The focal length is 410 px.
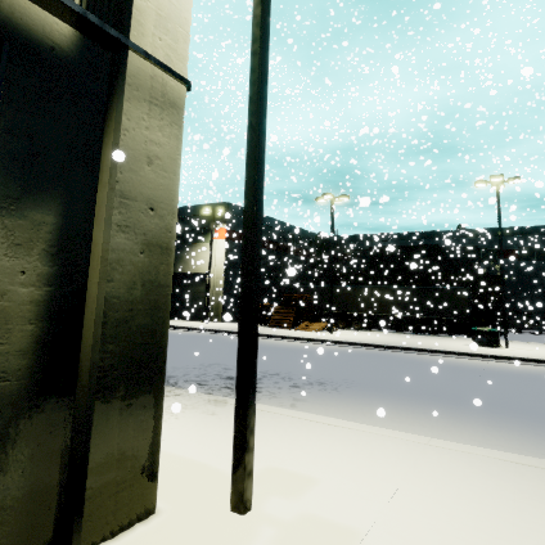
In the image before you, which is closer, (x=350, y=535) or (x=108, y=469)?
(x=108, y=469)

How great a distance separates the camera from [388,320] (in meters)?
33.1

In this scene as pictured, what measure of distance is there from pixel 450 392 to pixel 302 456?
318 inches

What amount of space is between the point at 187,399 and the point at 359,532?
5.78 m

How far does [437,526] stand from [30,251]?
4.89m

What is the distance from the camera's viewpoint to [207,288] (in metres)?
35.5

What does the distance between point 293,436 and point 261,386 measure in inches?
209

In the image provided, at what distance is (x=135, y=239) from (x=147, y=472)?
7.93ft

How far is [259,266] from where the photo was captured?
16.1 feet

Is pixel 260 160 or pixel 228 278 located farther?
pixel 228 278

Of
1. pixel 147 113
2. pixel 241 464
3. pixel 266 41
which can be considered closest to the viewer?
pixel 147 113

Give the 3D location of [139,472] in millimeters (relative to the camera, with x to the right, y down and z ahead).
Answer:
(-1368, 2001, 4394)

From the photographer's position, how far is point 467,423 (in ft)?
31.5

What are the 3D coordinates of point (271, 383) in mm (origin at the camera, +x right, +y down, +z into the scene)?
(-58, 3299, 12975)

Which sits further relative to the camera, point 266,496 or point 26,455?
point 266,496

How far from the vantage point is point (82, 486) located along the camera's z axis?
3.85m

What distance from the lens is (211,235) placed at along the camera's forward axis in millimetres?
35708

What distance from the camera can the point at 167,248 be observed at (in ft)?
15.3

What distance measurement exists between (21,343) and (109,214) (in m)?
1.38

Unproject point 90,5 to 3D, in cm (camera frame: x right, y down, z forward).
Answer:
(-188, -275, 391)

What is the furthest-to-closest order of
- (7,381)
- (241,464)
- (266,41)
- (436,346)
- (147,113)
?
1. (436,346)
2. (266,41)
3. (241,464)
4. (147,113)
5. (7,381)

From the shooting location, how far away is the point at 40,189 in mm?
3569

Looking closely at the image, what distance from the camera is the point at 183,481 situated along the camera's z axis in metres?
5.40
